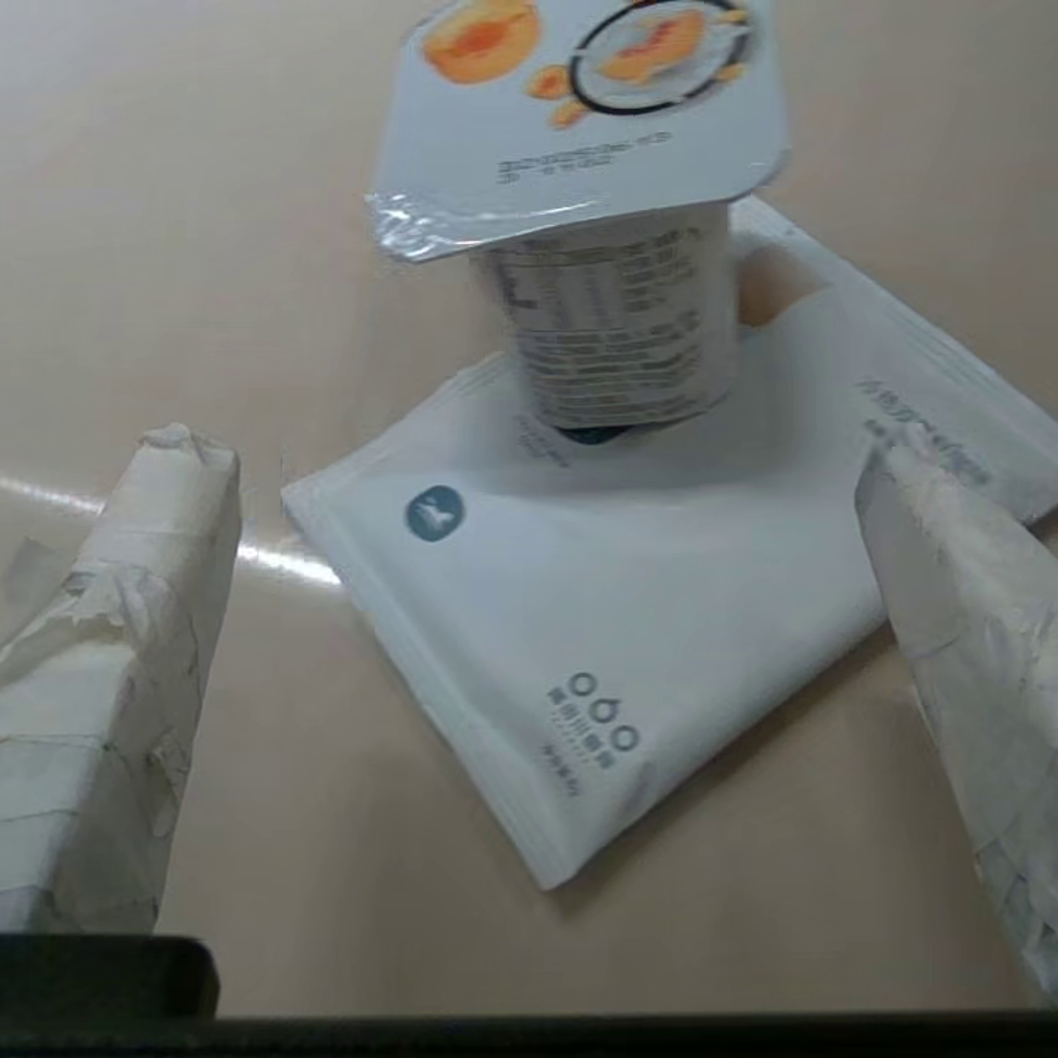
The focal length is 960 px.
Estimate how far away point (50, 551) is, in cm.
22.0
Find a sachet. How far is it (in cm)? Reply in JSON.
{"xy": [647, 619], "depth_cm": 17.5}
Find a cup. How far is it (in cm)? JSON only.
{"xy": [607, 288], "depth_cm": 16.1}
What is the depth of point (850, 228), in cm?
20.9
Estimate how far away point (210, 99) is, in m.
0.277
